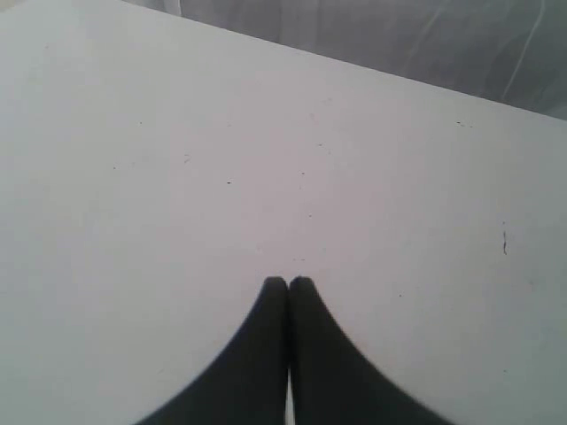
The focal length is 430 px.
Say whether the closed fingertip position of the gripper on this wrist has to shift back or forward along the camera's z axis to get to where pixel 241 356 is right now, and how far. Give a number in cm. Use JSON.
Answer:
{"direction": "back", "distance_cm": 4.1}

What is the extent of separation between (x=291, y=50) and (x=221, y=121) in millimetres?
222

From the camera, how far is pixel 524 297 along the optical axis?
0.381m

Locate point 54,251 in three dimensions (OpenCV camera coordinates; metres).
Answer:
(-0.191, 0.049, 0.368)

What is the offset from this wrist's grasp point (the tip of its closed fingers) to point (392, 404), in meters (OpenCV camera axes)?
(0.014, -0.001, -0.056)

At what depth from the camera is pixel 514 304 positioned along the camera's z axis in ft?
1.232

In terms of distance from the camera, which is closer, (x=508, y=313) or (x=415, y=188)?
(x=508, y=313)

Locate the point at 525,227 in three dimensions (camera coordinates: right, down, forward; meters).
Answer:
(0.245, 0.035, 0.444)

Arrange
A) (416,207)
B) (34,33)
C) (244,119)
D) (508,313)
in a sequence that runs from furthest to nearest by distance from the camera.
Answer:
(34,33) > (244,119) > (416,207) > (508,313)

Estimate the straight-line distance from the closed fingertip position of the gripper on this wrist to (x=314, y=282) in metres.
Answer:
0.255

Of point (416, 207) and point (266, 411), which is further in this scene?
point (416, 207)

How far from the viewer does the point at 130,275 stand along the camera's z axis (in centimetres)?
35.8

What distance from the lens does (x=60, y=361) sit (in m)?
0.303

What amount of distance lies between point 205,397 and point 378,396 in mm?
26

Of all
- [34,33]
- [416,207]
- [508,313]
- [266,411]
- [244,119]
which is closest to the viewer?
[266,411]

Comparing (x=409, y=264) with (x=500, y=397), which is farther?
(x=409, y=264)

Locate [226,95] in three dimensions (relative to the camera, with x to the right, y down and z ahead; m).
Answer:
(-0.073, -0.128, 0.570)

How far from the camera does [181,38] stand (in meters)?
0.672

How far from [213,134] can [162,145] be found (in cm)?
5.9

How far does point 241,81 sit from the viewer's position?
23.50 inches

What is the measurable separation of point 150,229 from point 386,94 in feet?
1.248

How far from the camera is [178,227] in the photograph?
40.0 centimetres

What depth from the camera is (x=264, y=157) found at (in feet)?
1.589

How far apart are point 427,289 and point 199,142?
284 mm

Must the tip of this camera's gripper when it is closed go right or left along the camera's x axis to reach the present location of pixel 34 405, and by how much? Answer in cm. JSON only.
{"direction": "left", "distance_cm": 16.0}

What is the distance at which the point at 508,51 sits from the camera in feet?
2.053

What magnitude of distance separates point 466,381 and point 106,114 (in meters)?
0.452
